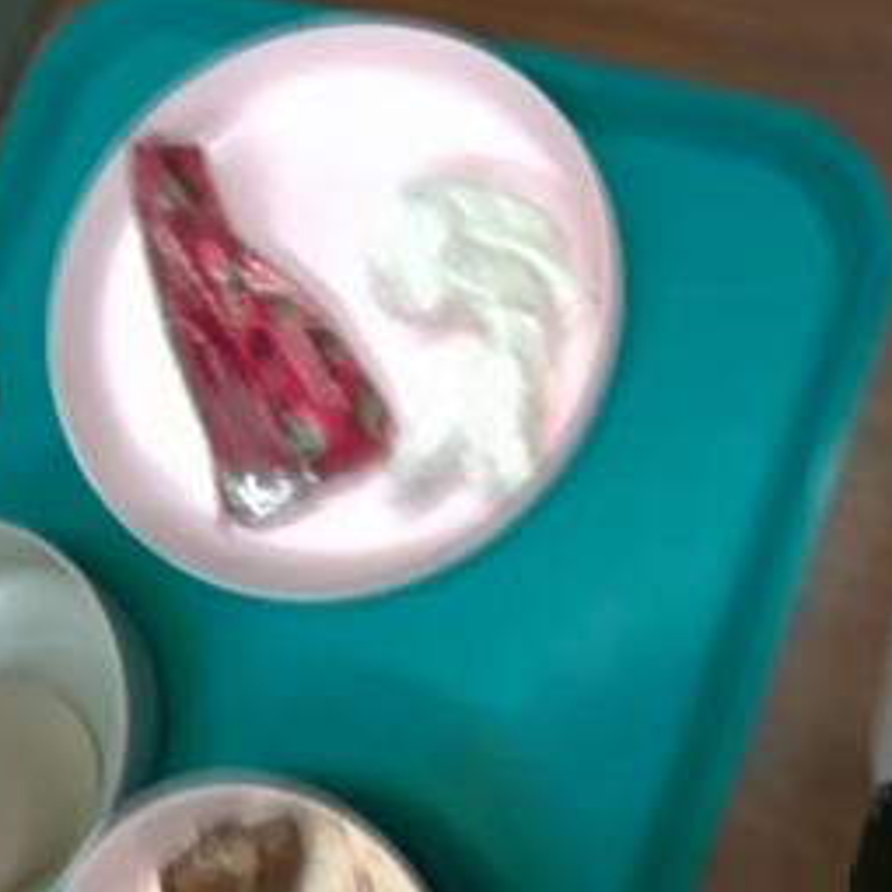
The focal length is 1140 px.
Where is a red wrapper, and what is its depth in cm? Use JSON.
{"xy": [295, 414], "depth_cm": 34.4}
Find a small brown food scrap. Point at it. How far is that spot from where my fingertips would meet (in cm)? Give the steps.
Where the fingertips would meet: pixel (341, 843), depth ≈ 9.5 cm
Small brown food scrap: pixel (232, 879), depth ≈ 32.2 cm
Ahead = object depth - fingertip depth = 32.2 - 9.5 = 22.7 cm
Right of the fingertips ≈ -3.1 cm
Down from the fingertips ≈ 9.4 cm
Distance = √(ahead² + right² + down²) = √(22.7² + (-3.1)² + 9.4²) = 24.8 cm
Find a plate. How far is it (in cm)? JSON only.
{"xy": [341, 113], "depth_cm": 37.6}
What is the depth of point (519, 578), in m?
0.34
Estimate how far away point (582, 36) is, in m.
0.37
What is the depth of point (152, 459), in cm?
37.0
